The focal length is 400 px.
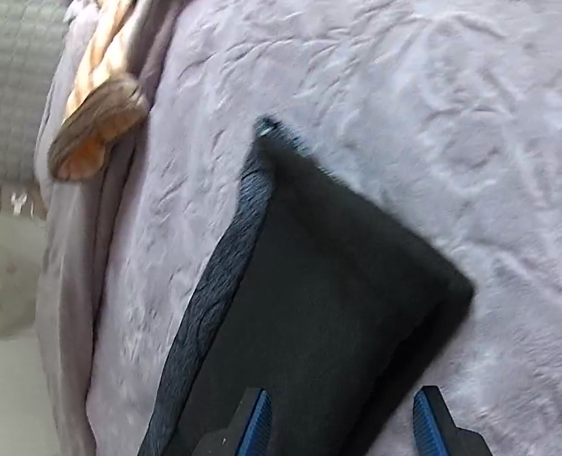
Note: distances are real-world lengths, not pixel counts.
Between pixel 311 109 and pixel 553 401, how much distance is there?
15.7 cm

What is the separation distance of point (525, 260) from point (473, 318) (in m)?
0.03

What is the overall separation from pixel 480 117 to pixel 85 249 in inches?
18.29

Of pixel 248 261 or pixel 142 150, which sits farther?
pixel 142 150

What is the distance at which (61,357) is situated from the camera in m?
0.52

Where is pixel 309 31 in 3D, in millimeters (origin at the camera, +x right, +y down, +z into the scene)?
(12, -106, 197)

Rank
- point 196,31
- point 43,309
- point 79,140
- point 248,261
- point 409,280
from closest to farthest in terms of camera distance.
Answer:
point 409,280
point 248,261
point 196,31
point 79,140
point 43,309

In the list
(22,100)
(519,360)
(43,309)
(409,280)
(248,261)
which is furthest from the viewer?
(22,100)

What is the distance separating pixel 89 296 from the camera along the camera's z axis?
485 mm

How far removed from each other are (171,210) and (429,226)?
216 millimetres

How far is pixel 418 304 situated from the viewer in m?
0.12

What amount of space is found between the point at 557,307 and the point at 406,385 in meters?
0.06

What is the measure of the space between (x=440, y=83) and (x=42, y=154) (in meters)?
1.64

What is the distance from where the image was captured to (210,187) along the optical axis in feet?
0.83

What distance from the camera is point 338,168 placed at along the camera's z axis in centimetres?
16.8

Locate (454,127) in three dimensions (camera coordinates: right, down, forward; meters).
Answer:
(0.058, -0.037, 0.128)

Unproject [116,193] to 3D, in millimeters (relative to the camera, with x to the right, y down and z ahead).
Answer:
(-191, -46, 440)

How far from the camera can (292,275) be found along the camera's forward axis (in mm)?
175

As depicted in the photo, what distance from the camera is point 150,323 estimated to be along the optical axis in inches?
12.50

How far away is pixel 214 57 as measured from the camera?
0.909 ft

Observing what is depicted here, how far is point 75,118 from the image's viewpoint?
37.3 centimetres

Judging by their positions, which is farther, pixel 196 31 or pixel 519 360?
pixel 196 31

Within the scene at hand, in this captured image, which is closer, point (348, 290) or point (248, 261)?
point (348, 290)
